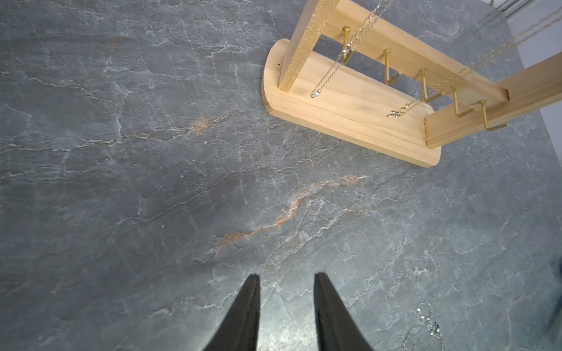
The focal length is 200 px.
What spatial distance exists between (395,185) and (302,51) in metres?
0.185

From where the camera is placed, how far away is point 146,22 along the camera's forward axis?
189 mm

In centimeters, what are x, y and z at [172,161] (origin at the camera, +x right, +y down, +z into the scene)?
(-9.5, -0.9, 17.0)

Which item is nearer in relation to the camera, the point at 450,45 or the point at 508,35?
the point at 450,45

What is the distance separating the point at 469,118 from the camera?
22.0 centimetres

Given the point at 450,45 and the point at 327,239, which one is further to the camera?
the point at 450,45

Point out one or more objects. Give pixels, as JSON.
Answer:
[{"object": "silver necklace", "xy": [426, 323]}]

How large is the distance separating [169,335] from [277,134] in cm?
18.0

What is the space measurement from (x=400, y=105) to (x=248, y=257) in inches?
10.23

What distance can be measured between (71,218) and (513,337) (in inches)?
19.29

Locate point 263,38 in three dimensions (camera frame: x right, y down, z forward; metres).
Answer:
(-0.023, -0.147, 0.230)

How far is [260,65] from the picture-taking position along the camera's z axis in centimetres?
22.1

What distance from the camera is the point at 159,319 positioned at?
14.3cm

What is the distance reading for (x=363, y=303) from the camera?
0.645ft

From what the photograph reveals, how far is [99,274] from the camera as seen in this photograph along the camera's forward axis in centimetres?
13.8

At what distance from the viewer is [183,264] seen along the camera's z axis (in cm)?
15.5

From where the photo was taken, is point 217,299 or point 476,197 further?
point 476,197

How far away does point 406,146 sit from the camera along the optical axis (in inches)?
9.89
